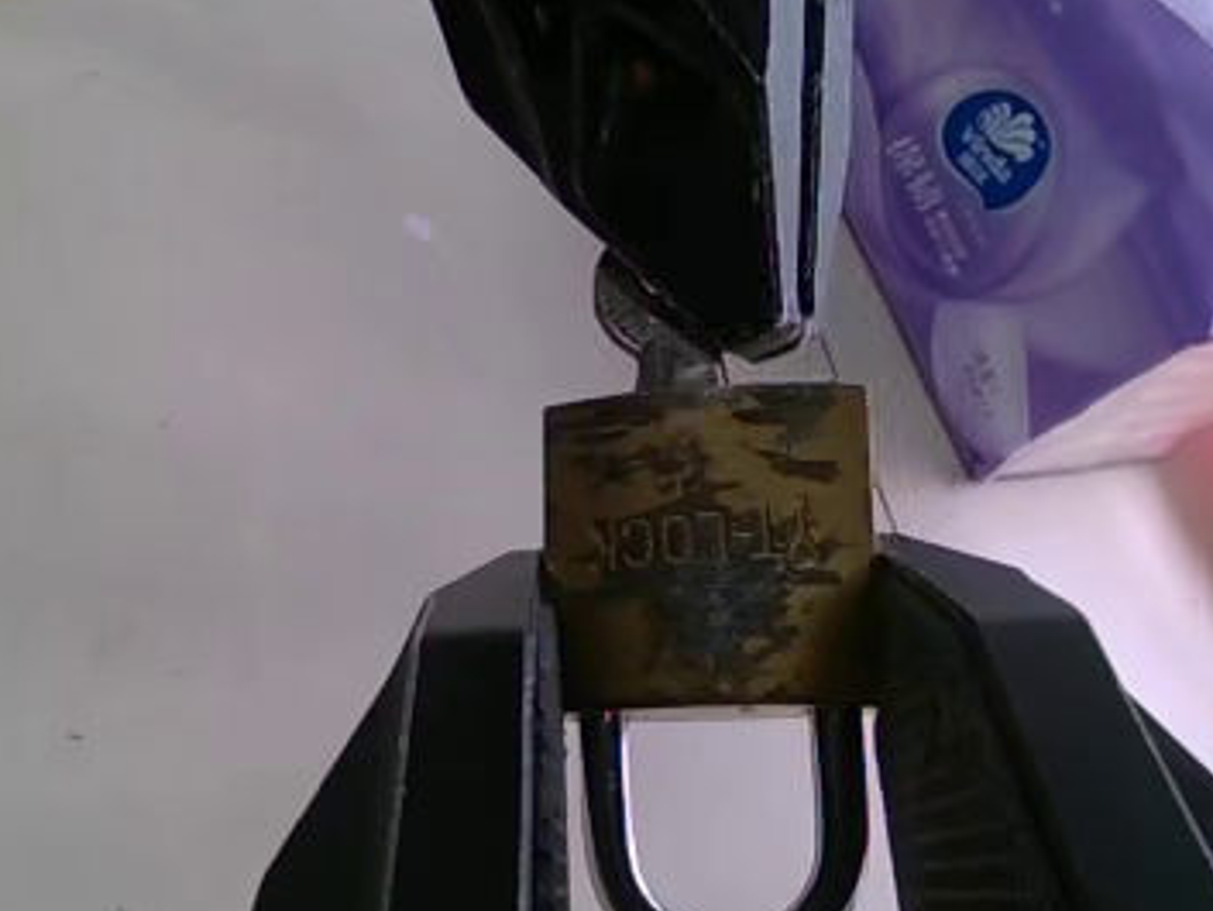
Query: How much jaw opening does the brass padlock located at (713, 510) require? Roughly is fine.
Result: Just about 2 cm.
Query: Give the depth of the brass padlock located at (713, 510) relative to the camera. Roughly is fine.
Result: Looks like 10 cm.
